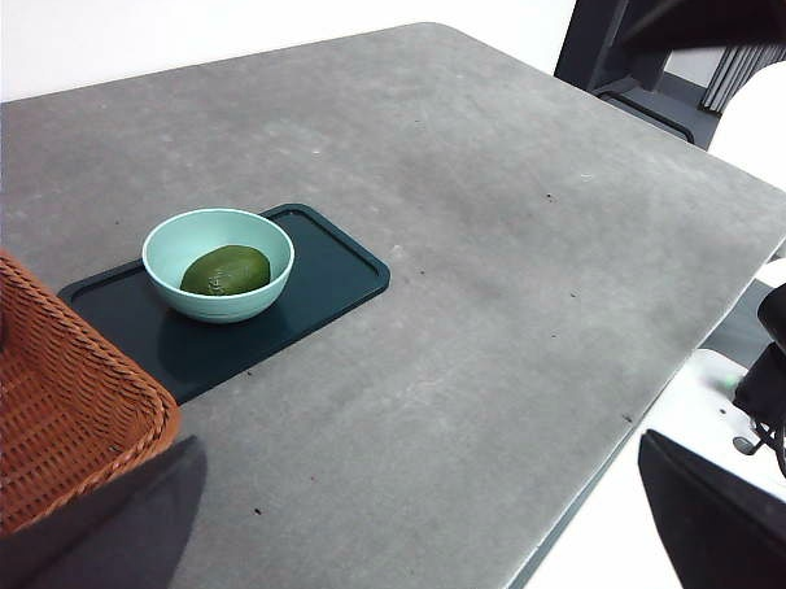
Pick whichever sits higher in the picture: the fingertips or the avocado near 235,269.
the avocado near 235,269
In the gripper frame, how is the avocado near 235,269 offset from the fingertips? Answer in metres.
left: 0.168, down: 0.079, forward: 0.395
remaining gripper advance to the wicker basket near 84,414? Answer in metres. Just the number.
0.265
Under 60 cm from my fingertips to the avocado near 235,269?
yes
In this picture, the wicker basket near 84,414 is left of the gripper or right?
left
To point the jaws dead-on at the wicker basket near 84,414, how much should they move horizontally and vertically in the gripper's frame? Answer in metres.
left: 0.244, down: 0.149
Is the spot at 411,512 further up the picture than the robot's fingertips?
no
